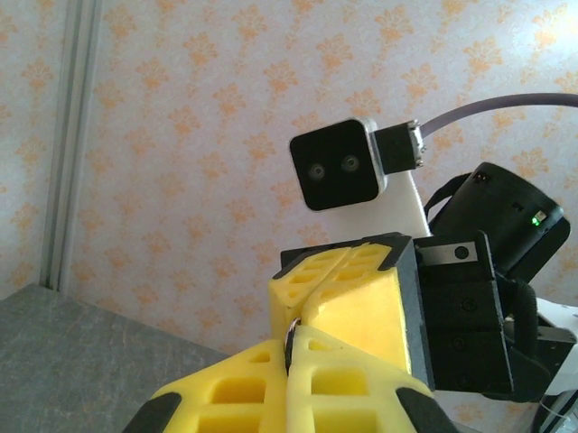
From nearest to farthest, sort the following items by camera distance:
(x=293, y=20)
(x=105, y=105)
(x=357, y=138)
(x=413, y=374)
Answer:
(x=413, y=374) → (x=357, y=138) → (x=293, y=20) → (x=105, y=105)

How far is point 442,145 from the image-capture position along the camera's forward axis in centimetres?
58.0

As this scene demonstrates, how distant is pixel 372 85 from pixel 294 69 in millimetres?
128

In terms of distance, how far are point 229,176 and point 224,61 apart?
0.193 m

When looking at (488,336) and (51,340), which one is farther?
(51,340)

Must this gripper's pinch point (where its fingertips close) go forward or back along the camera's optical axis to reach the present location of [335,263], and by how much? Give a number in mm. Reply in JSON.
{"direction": "forward", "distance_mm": 42}

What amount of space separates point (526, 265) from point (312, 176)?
15.6cm

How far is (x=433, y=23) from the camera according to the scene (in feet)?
1.732

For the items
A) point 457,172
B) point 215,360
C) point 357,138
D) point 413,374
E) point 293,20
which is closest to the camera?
point 413,374

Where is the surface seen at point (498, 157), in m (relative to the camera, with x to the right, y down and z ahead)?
(0.348, -0.098, 0.574)

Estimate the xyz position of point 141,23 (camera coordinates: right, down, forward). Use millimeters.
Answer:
(-238, -322, 586)

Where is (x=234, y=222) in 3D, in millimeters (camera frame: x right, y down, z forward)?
(-95, 9, 670)

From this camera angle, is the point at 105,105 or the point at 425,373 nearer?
the point at 425,373

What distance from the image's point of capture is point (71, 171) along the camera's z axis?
66.4cm

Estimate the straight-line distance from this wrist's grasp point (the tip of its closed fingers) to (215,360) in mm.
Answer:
649

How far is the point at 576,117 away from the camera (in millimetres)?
541

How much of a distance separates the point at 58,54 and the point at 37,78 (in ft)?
0.180

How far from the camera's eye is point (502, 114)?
0.553 metres

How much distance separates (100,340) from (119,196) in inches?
10.57

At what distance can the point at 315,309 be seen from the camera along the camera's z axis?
0.101 m

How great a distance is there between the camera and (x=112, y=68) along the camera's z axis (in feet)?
2.012

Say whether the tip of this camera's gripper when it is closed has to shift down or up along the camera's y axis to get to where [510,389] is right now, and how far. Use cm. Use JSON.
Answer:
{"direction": "down", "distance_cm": 3.1}

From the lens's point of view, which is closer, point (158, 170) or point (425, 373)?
point (425, 373)

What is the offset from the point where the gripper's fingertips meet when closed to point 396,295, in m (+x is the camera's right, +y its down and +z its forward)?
(0.033, -0.011, 0.016)

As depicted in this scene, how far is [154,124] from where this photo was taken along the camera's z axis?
63.5 cm

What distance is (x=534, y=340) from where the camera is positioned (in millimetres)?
225

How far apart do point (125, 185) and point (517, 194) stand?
0.646 m
